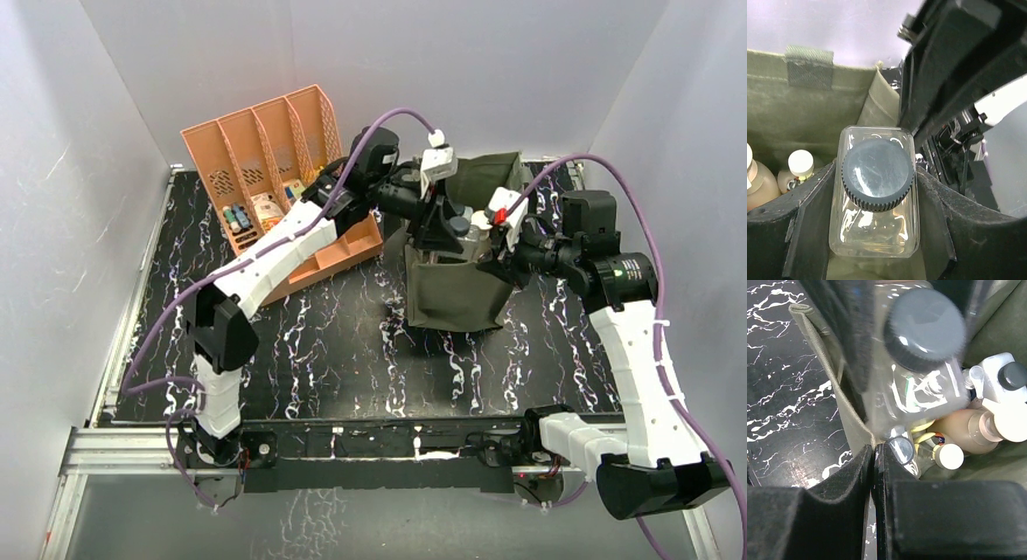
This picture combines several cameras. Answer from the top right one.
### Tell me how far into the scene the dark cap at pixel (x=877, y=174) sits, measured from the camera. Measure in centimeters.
10.8 centimeters

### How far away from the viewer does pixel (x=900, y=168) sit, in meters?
0.110 meters

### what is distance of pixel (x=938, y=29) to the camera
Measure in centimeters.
11.6 centimeters

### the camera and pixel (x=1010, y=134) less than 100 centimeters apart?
yes

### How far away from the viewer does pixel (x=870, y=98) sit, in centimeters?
21.9 centimeters

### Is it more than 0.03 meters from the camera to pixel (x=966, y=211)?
yes

